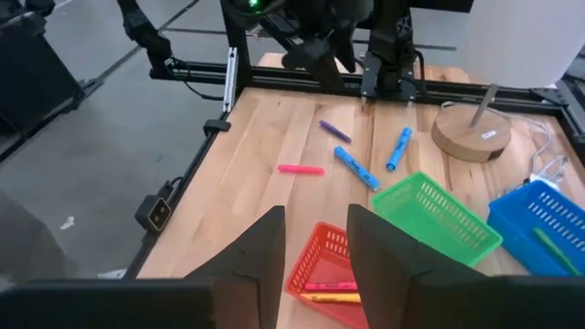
### In the wrist image, what vertical offset does the yellow marker have from the end effector's pointing axis (centimeters)?
25.6 down

### Measured only along the gripper's pointing direction, how far away from the fingertips is the yellow marker (centimeters)? Digits only.
22.0

